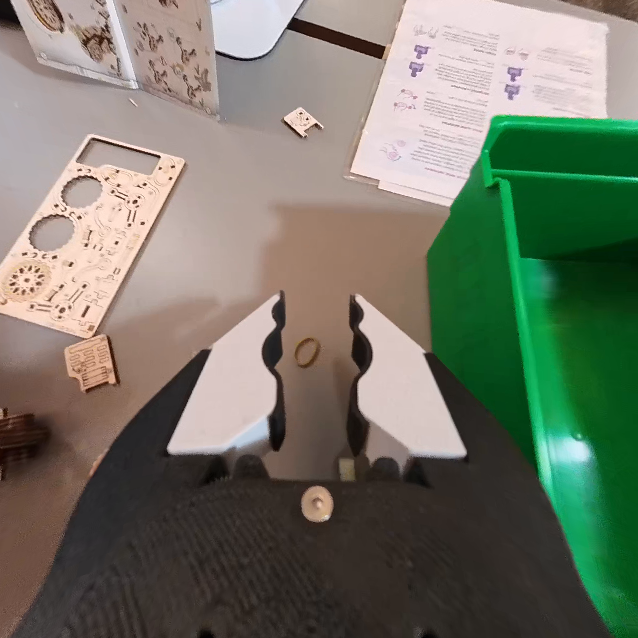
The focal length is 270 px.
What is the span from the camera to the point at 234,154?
238mm

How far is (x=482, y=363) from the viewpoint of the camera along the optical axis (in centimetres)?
12.3

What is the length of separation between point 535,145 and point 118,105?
33.5 cm

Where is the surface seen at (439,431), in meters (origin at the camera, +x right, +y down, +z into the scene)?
(0.030, 0.028, 0.067)

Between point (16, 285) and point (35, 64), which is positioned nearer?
point (16, 285)

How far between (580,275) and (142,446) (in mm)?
299

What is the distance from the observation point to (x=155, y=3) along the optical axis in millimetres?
201

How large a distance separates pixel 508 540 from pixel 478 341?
94 millimetres

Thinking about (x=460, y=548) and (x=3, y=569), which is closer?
(x=460, y=548)

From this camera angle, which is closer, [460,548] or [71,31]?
[460,548]

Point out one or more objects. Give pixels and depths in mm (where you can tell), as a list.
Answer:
- partly built dark wooden model (17, 435): 154 mm
- green bin (552, 276): 213 mm
- small rubber band (307, 351)

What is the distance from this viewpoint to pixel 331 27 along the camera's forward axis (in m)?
0.28

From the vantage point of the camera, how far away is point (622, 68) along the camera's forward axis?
0.28 m

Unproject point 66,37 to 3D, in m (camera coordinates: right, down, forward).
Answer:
(-0.216, -0.240, 0.229)

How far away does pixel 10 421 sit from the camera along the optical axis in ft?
0.52

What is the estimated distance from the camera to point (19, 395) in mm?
180

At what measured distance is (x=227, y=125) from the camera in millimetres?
247

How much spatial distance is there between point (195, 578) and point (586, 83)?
1.520 feet
